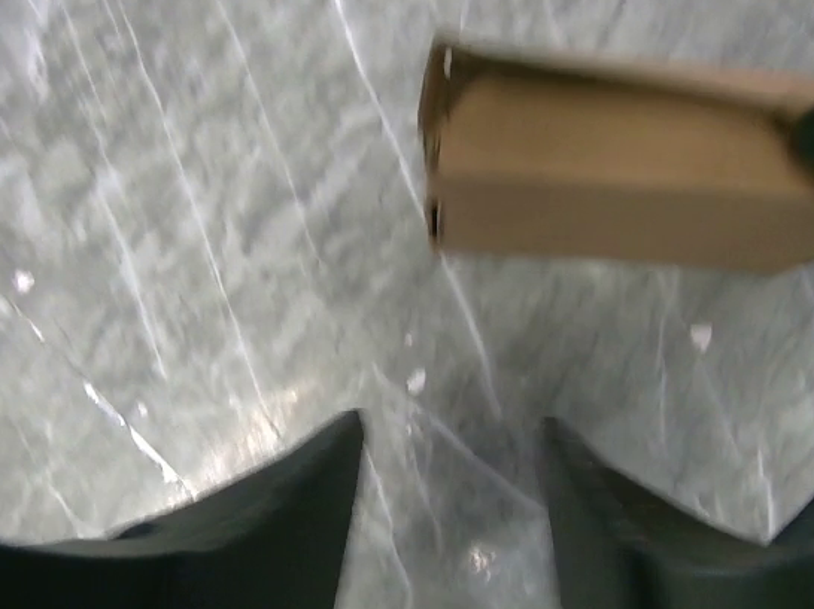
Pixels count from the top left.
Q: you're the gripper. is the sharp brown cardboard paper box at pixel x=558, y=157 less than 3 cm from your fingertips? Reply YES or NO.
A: NO
